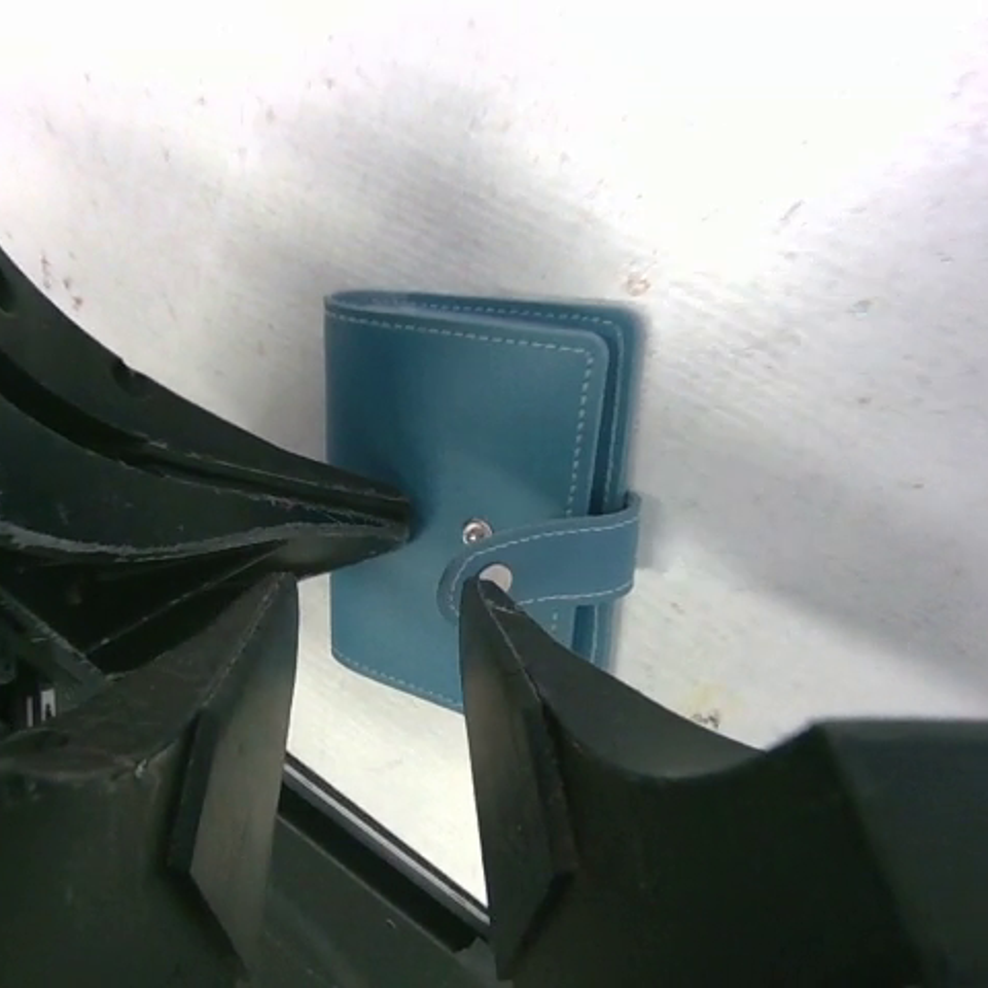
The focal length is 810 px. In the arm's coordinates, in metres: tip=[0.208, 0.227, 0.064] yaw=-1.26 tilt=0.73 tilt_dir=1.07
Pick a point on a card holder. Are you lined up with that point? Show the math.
Card holder: pixel (486, 406)
Where the gripper would land if it went straight down: (496, 504)
Error right in the image ≈ -0.003 m
Error up in the image ≈ 0.024 m
Image right, in the arm's axes = (cos(yaw), sin(yaw)) = (cos(-1.26), sin(-1.26)) = (0.306, -0.952)
Image up, in the arm's axes = (-sin(yaw), cos(yaw)) = (0.952, 0.306)
Move = error right × image right + error up × image up = -0.003 × (0.306, -0.952) + 0.024 × (0.952, 0.306) = (0.022, 0.010) m
Target = tip + move = (0.208, 0.227) + (0.022, 0.010) = (0.230, 0.237) m
Length of the move = √(0.022² + 0.010²) = 0.024 m
Lined up (within 0.02 m)? 0.024 ≥ 0.02, so no
